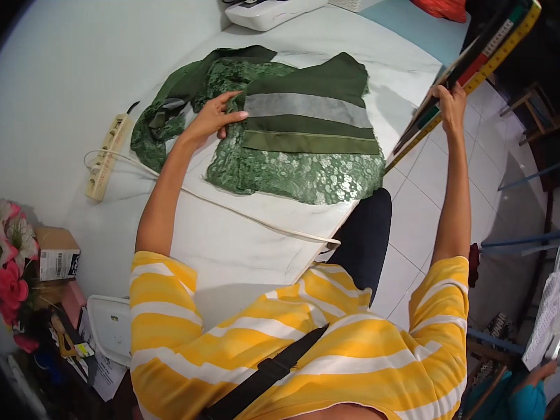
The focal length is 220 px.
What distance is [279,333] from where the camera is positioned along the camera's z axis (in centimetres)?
22.9

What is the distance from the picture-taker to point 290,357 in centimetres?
19.9

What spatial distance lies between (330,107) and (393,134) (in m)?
0.15

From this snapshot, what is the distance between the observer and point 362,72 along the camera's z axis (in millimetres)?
386

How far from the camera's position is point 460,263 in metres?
0.25

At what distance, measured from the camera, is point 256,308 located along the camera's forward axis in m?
0.26

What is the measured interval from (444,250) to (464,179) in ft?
0.43

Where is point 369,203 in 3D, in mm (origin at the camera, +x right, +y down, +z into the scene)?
(294, -23, 663)

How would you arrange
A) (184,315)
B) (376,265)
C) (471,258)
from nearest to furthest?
(184,315), (376,265), (471,258)

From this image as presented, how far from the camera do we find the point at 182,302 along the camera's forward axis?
0.27 m

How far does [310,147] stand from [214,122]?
0.18 meters

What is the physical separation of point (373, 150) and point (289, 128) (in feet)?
0.55

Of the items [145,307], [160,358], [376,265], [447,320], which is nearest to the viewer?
[160,358]

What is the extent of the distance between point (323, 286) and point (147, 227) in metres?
0.35

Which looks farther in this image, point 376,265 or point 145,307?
point 376,265

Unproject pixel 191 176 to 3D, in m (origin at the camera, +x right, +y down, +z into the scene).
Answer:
(-0.175, -0.066, 0.395)

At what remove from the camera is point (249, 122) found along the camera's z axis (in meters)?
0.39

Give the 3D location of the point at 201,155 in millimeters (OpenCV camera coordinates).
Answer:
(-158, -108, 402)

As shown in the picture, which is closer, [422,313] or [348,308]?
[422,313]

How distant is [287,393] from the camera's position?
0.14m

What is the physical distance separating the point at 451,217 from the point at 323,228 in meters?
0.24

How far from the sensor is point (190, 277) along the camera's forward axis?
1.140ft

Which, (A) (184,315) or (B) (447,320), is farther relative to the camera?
(A) (184,315)
